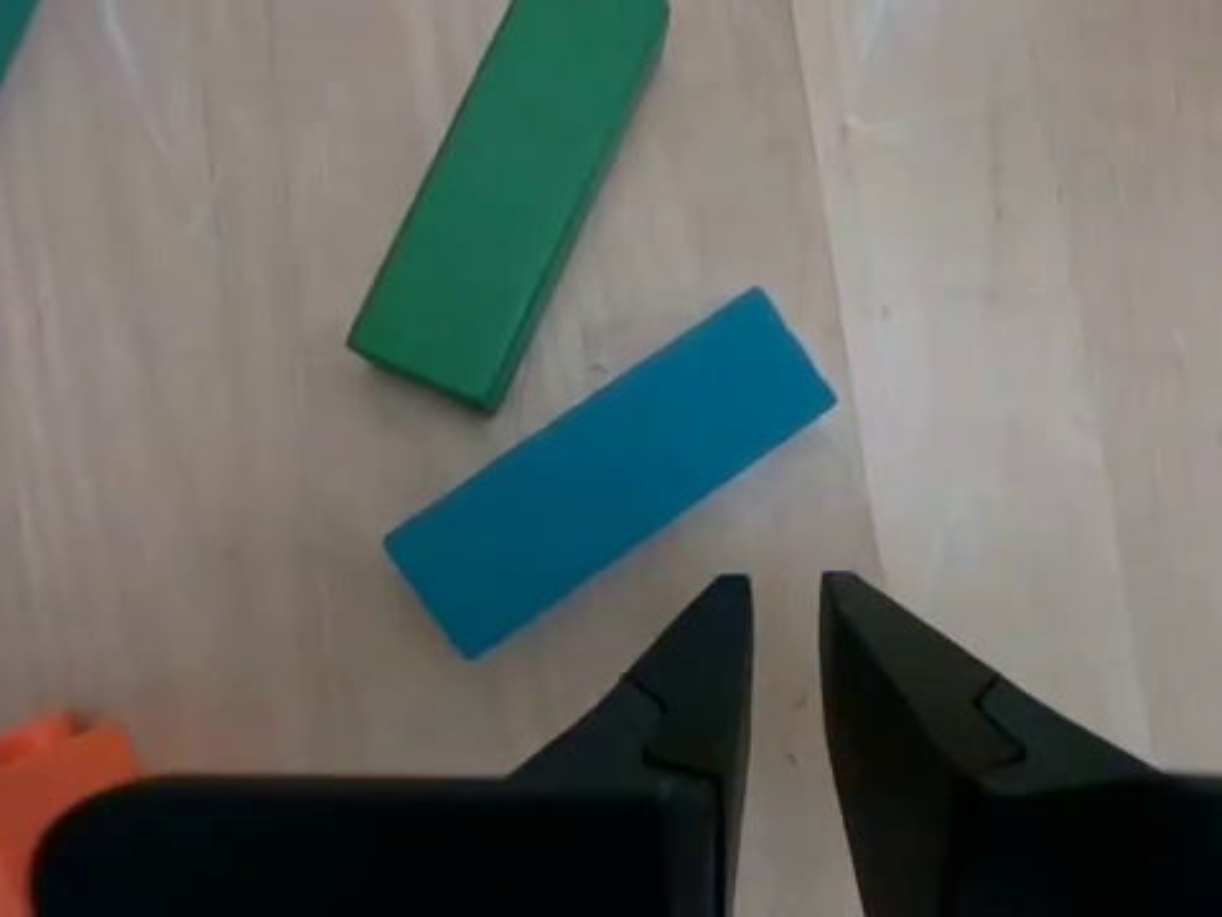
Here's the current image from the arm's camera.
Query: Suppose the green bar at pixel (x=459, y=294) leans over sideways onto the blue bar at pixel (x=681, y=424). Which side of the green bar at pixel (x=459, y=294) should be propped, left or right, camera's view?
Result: right
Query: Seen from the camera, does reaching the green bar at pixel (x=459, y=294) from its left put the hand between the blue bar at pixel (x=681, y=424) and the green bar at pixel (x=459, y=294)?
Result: no
